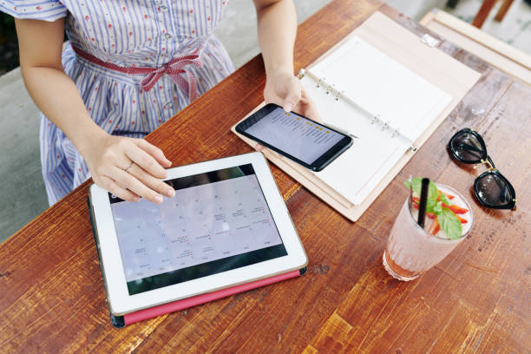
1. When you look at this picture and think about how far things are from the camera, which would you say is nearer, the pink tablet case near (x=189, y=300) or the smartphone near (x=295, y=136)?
The pink tablet case.
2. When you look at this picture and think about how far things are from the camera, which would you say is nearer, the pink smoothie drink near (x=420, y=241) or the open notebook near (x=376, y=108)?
The pink smoothie drink.
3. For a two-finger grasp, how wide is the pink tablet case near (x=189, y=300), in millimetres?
170 millimetres.
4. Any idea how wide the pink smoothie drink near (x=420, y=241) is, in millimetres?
74 millimetres.
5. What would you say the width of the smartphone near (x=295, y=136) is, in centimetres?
6 centimetres.
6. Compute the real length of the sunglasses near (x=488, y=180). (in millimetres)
129 millimetres.
